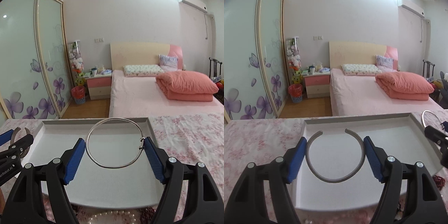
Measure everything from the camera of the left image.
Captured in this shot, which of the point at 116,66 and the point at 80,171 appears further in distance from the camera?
the point at 116,66

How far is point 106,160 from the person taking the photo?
0.698ft

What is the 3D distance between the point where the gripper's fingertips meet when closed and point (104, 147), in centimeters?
12.5

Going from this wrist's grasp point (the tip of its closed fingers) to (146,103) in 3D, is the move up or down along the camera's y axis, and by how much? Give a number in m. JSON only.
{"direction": "up", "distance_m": 0.120}

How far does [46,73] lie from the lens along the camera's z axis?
1.26m

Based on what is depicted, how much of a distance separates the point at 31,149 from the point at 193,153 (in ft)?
1.42

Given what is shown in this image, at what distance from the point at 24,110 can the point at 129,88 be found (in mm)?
1274

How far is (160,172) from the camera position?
0.06 meters

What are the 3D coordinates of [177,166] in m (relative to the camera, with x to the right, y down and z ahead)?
(0.048, 0.040, 0.060)

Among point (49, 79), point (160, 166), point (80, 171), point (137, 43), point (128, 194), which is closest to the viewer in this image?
point (160, 166)

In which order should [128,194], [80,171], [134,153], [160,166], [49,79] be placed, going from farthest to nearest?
[49,79] → [134,153] → [80,171] → [128,194] → [160,166]

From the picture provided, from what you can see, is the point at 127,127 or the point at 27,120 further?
the point at 27,120

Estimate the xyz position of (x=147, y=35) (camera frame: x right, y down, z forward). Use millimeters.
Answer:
(684, -1502, 1583)

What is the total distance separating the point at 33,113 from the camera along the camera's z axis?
1.06m

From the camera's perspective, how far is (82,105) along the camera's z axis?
75.43 inches

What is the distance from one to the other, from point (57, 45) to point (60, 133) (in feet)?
6.22

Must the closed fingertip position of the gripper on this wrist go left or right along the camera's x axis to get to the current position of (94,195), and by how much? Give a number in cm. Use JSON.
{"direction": "left", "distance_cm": 3.8}

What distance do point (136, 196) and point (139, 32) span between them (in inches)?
88.85

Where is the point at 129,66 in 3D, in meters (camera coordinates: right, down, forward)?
(0.309, -0.800, 1.747)

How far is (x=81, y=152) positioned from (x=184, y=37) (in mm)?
2670

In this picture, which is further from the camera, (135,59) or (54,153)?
(135,59)

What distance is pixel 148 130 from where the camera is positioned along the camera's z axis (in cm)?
25.3

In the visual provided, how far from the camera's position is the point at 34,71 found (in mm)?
1035

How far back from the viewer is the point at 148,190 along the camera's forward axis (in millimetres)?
145

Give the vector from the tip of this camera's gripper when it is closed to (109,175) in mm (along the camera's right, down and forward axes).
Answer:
(-11, 89, 53)

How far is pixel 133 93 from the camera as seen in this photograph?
45.21 inches

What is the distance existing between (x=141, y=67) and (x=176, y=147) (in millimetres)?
1783
